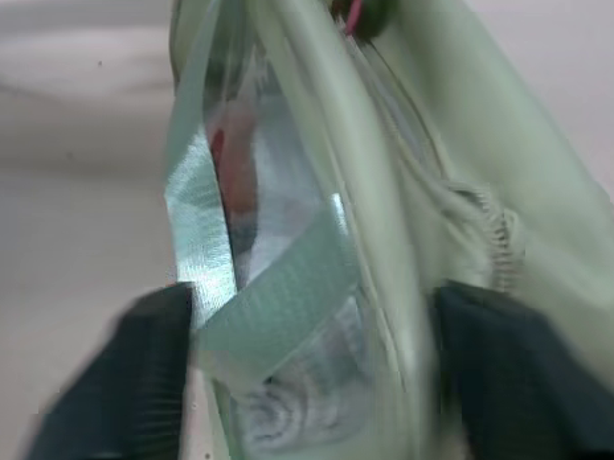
**Question:** What is the distance between the camera and pixel [53, 200]?
**Answer:** That's 290 mm.

**Question:** Tell me the depth offset from pixel [432, 218] to pixel [19, 339].
**Answer:** by 120 mm

**Question:** If you measured straight from pixel [94, 357] to pixel [81, 69] with a ruler, what would you get?
**Answer:** About 352 mm, straight-line.

**Question:** Which is at less depth: pixel [81, 69] or pixel [584, 280]?
**Answer:** Pixel [584, 280] is nearer the lens.

**Question:** which is deeper pixel [314, 82] or pixel [94, 357]
**Answer:** It would be pixel [314, 82].

**Question:** What distance is there between pixel [432, 218] and pixel [53, 200]?
**Answer:** My estimate is 246 mm.

